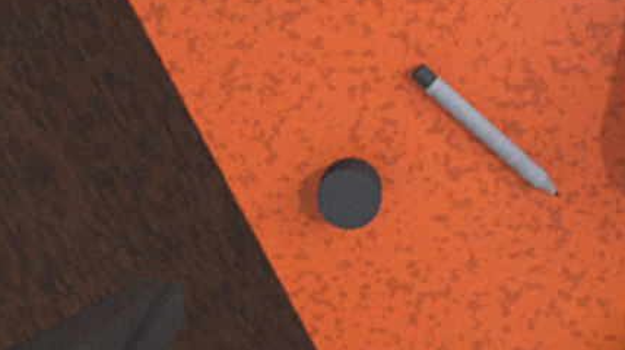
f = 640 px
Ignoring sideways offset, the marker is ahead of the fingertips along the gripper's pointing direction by 25.3 centimetres.
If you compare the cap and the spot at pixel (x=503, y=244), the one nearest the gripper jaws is the cap.
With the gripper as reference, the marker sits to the right.
